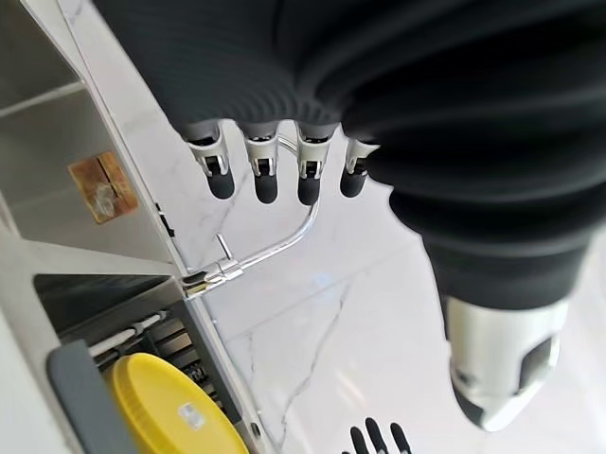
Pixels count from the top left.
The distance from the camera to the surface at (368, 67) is six centimetres.
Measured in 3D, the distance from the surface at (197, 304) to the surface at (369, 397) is forty-six centimetres.
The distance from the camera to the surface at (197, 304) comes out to forty-nine centimetres.
